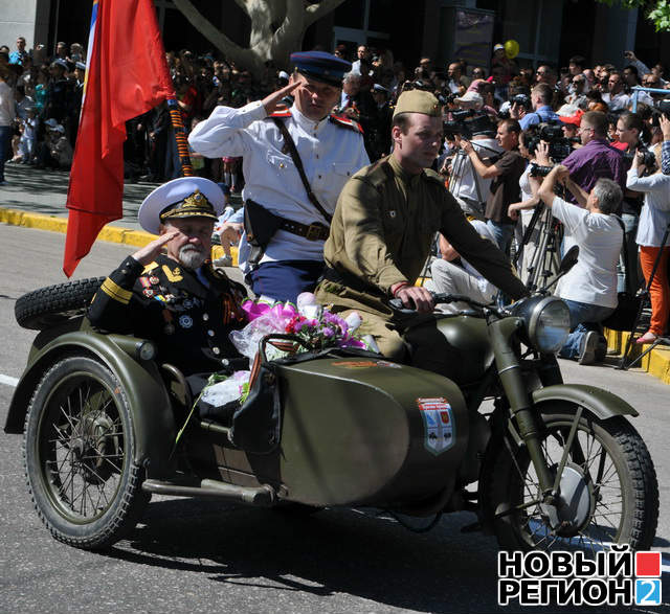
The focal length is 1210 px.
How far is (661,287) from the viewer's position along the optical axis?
10.9 metres

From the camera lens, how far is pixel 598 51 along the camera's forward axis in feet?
112

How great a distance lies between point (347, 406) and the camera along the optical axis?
13.3 feet

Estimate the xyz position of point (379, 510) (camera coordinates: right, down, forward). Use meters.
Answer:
(0.20, 0.91, 5.38)

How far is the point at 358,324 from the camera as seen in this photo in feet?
15.1

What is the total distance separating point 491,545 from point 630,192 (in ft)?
24.2

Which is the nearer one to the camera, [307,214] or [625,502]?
[625,502]

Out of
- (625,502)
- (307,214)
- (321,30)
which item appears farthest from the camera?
(321,30)

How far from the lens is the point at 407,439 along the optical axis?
155 inches

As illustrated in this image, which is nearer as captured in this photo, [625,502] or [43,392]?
[625,502]

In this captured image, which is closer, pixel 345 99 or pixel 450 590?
pixel 450 590

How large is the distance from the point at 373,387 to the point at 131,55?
2463 mm

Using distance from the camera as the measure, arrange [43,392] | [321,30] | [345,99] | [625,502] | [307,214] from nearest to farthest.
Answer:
[625,502], [43,392], [307,214], [345,99], [321,30]

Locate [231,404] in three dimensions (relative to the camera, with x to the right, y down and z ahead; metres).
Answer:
(-0.38, 0.36, 4.46)

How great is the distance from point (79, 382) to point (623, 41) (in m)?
31.4

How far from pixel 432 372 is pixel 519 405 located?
1.07ft

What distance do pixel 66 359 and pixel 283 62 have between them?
15530mm

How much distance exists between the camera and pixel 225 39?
20.5 m

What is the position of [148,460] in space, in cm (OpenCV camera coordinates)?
(-68, 56, 439)

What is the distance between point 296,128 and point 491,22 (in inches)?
974

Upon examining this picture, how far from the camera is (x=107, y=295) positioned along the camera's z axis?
460cm

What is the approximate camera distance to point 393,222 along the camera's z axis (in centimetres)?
494

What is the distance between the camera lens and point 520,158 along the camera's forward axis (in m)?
12.5
